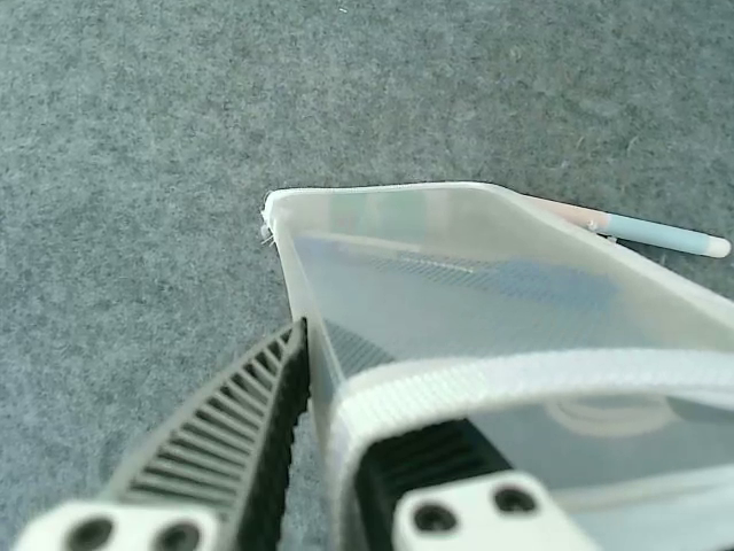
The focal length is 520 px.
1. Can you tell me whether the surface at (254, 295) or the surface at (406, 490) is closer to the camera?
The surface at (406, 490) is nearer the lens.
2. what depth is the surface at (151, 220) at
About 28.5cm from the camera.
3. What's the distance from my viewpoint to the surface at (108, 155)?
It's about 29.2cm away.
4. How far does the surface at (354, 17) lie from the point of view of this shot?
The camera is 31.4cm from the surface at (354, 17).
